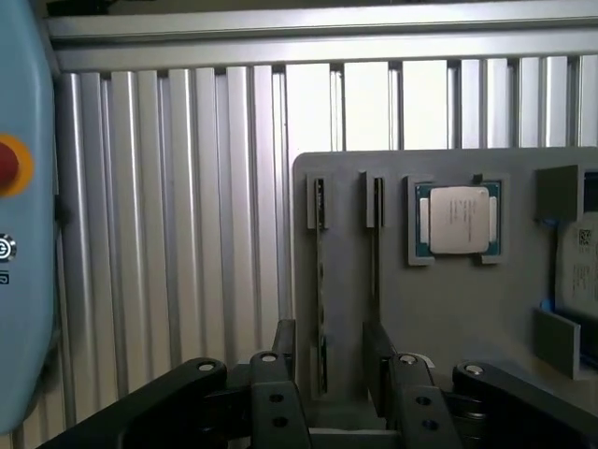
In camera coordinates, the spot at pixel (x=86, y=307) has a depth of 10 inches.
Judging by eye, the table at (x=186, y=235) is 10 inches from the camera.
Along the camera's viewing axis, the holder at (x=448, y=309) is 10 inches out.
The processor at (x=457, y=219) and the table at (x=186, y=235) sit about 7 inches from each other.
The spot at pixel (x=33, y=287) is at a depth of 9 inches.
The distance between the lens and the ram at (x=320, y=282) is 10 inches.
Seen from the camera, the processor at (x=457, y=219) lies at a depth of 9 inches.
